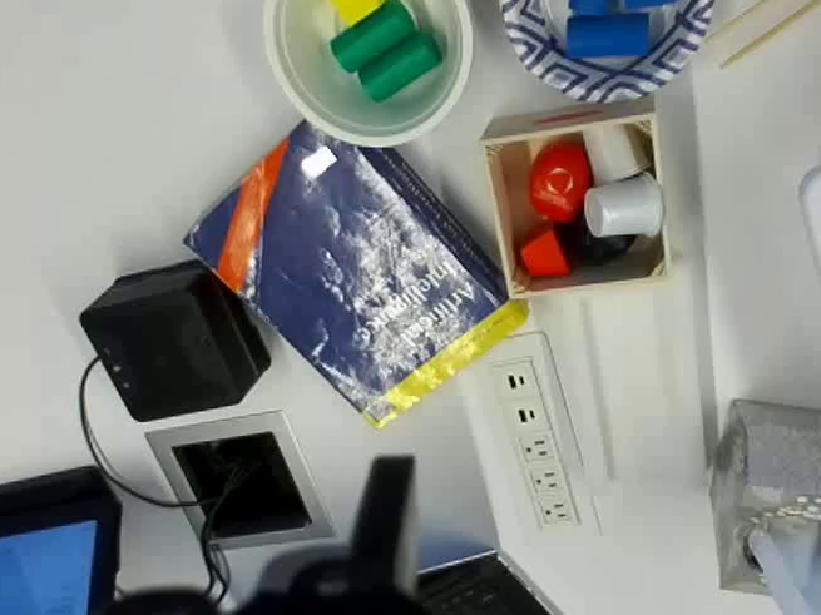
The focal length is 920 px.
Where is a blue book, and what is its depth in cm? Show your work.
Pixel: (335, 243)
Edges: (258, 163), (455, 373)
Span in pixels = sqrt((455 - 258)**2 + (373 - 163)**2) = 288 px
Physical span ~ 24.4 cm
Distance from the camera = focal length * physical span / span in pixels = 920 * 24.4 / 288 = 77.9 cm
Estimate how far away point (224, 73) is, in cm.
74.8
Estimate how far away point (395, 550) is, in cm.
12.7
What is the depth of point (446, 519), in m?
0.98
